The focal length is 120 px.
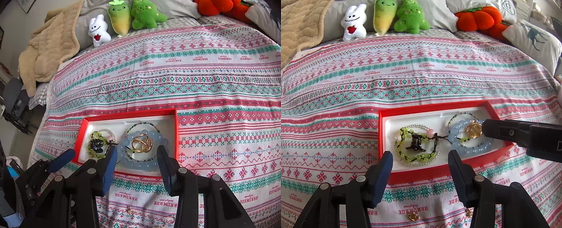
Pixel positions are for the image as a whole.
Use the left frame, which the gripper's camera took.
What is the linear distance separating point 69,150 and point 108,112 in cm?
13.4

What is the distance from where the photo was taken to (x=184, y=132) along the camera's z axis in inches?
7.48

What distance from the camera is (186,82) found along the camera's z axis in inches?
9.04

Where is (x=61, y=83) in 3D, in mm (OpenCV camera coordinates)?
(-417, -167, 490)

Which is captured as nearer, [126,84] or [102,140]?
[102,140]

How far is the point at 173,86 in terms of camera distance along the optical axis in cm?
22.8

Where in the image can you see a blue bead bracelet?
(161, 137)

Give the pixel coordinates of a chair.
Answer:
(15, 101)

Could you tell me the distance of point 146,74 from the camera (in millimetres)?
278

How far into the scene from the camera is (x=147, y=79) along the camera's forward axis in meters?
0.265

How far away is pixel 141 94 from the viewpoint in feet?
0.807

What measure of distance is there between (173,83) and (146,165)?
0.174 meters

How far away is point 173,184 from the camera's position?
0.066m

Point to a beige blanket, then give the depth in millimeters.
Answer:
(49, 54), 626 millimeters

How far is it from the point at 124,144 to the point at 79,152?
0.101 metres

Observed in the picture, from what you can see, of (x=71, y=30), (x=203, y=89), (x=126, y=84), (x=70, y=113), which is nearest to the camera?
(x=203, y=89)

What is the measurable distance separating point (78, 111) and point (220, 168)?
1.232 feet

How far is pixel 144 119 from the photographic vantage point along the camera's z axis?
0.595 ft

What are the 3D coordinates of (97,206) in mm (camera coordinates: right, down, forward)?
(-85, 185, 165)

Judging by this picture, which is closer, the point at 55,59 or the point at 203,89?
the point at 203,89
